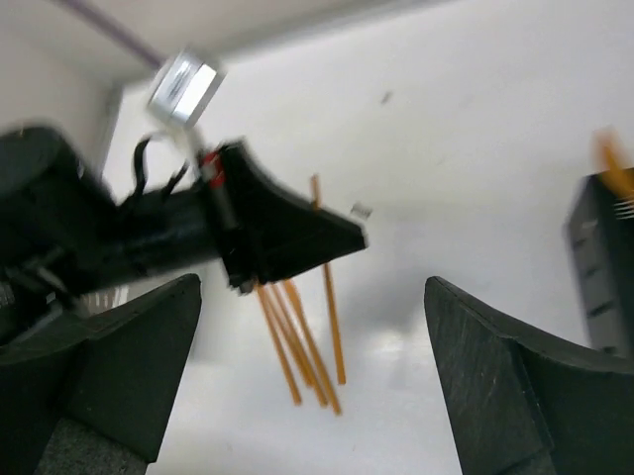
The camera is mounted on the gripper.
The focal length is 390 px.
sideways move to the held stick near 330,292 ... 10 millimeters to the right
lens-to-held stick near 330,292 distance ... 481 millimeters
